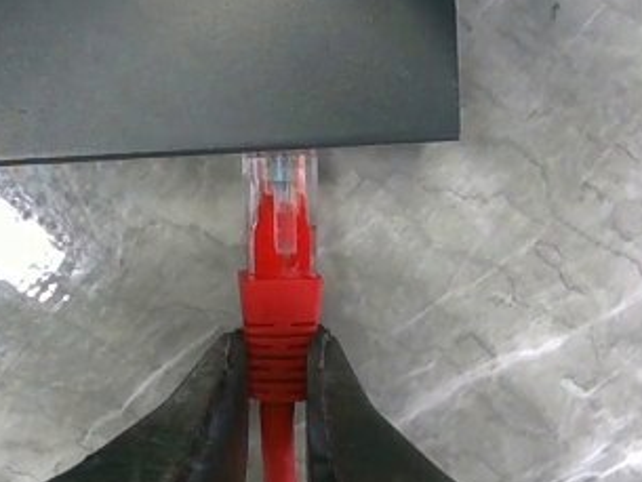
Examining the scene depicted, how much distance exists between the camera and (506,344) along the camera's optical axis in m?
0.159

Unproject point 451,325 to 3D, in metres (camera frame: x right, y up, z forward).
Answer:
(0.025, -0.016, 0.157)

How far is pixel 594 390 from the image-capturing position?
0.531 feet

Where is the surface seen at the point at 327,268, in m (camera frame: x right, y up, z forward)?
(0.001, -0.005, 0.153)

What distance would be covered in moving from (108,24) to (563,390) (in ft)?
0.350

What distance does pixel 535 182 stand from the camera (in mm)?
156

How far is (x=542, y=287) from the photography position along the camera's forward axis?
15.8 cm

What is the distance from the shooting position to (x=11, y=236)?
0.475 feet

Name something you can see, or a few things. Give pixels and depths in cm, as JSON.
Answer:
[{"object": "red plug", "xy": [285, 297], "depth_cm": 14.3}]

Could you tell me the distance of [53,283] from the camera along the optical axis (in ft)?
0.481

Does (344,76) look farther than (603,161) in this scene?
No

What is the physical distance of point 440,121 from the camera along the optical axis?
130 mm

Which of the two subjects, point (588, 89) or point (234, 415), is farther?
point (588, 89)

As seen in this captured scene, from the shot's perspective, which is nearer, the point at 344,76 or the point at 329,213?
the point at 344,76

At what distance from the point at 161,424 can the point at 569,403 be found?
9.1 centimetres

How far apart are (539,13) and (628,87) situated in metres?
0.022

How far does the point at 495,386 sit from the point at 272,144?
0.068m

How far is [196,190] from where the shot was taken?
148 mm
